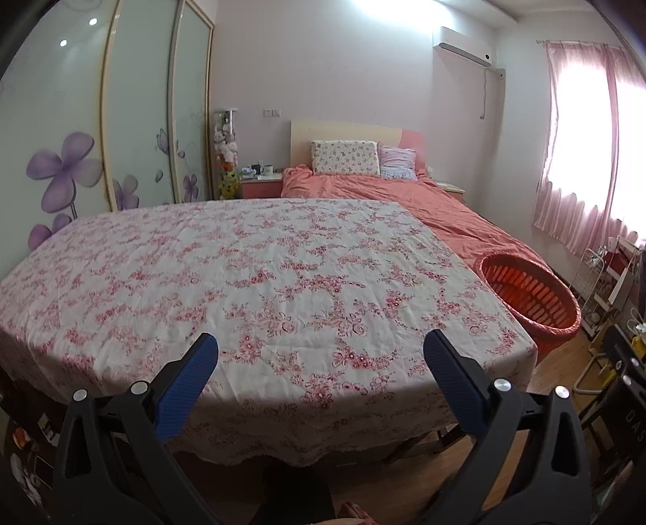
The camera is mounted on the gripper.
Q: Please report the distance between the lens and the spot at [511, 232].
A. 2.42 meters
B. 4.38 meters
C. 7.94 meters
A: A
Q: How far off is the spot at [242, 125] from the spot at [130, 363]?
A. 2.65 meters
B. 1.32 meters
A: A
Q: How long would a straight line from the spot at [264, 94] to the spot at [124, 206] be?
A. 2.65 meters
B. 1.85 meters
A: B
